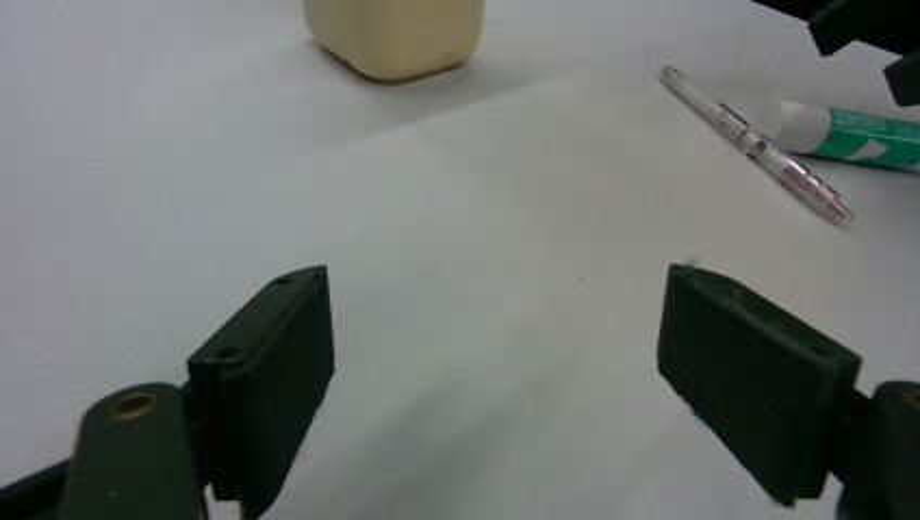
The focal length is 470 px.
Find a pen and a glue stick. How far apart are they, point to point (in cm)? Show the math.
Pen: at (803, 183), depth ≈ 23.2 cm
Glue stick: at (816, 131), depth ≈ 24.7 cm
Gap across the image ≈ 3.5 cm
Depth gap = 24.7 - 23.2 = 1.5 cm
Total distance = √(gap across the image² + depth gap²) = √(3.5² + 1.5²) = 3.8 cm
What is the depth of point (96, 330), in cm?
13.7
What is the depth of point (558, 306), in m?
0.168
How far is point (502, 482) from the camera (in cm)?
12.3
